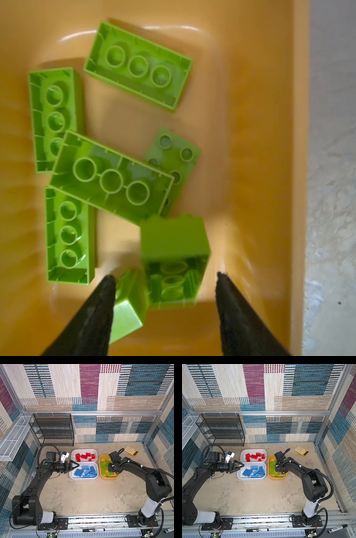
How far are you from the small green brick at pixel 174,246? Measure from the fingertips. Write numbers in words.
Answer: two centimetres
